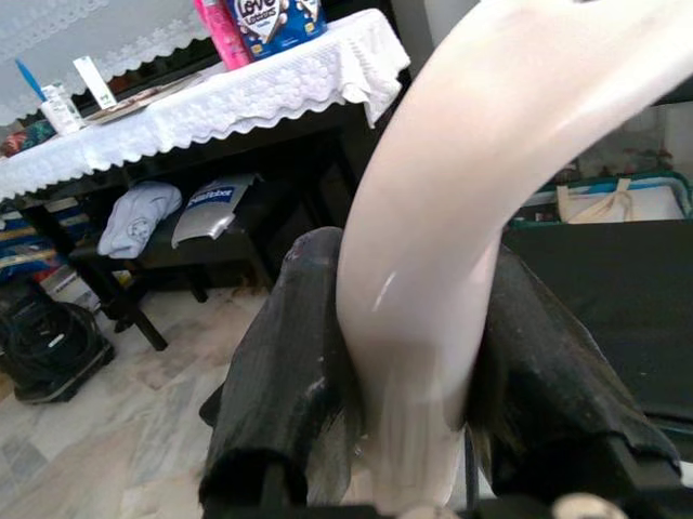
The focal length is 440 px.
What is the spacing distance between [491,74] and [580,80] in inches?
0.50

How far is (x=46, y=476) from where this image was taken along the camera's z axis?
1.19 m

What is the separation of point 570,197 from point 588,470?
3.559 feet

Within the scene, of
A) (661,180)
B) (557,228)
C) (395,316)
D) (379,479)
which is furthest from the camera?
(661,180)

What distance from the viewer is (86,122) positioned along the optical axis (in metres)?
1.20

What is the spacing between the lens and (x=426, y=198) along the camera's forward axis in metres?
0.07

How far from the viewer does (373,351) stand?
2.44 inches

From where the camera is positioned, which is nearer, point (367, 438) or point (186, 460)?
point (367, 438)

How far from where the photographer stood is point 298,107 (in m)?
0.82

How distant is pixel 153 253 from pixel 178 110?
1.191 ft

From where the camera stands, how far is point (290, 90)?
0.81 meters

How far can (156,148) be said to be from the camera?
39.28 inches

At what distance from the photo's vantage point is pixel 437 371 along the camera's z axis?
63 mm

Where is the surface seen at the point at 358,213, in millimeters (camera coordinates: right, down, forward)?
(2, -5, 62)

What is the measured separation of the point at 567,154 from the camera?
0.07 m

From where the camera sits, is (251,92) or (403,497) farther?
(251,92)

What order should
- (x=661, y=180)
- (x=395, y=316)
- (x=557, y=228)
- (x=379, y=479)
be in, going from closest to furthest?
(x=395, y=316)
(x=379, y=479)
(x=557, y=228)
(x=661, y=180)

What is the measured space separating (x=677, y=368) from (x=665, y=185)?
661 millimetres

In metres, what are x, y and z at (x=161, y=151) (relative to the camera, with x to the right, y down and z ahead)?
(-0.413, -0.222, 0.992)

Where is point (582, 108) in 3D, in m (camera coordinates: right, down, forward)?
(0.035, -0.021, 0.064)

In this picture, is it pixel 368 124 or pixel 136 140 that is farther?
pixel 136 140

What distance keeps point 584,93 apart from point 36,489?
5.020ft

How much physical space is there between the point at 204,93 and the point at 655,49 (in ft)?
3.06
